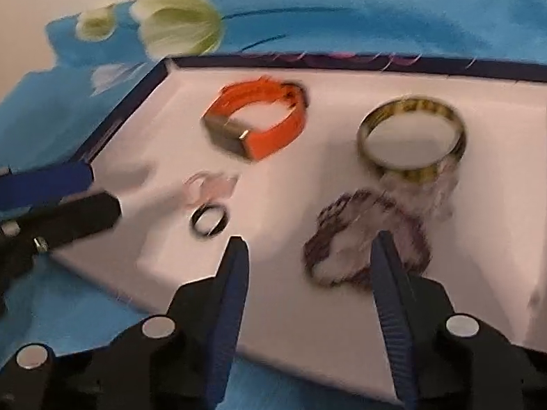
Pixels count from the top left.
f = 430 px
Q1. Could you tell me the width of the orange watch at <248, 143>?
A1. approx. 6.4 cm

Q2. Quick one: depth of the orange watch at <248, 143>?
A2. approx. 24.5 cm

